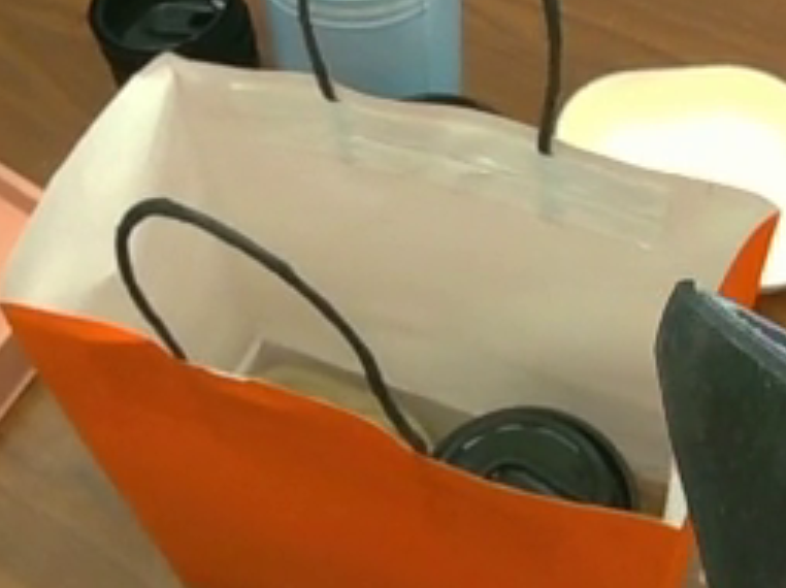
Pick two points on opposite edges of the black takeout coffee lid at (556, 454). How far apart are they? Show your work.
Real span ≈ 6.8 cm
Edges: (457, 430), (628, 472)
Apparent span = √((628 − 457)² + (472 − 430)²) = 176 px
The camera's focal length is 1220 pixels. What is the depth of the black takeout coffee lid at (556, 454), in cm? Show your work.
Distance from the camera = focal length × real span / apparent span = 1220 × 6.8 / 176 = 47.1 cm
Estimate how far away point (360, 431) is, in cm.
33.4
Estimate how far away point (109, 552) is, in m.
0.59
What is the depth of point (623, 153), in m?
0.69
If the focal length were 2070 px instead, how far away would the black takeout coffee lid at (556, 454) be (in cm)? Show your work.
Distance from the camera = focal length × real span / apparent span = 2070 × 6.8 / 176 = 80.0 cm
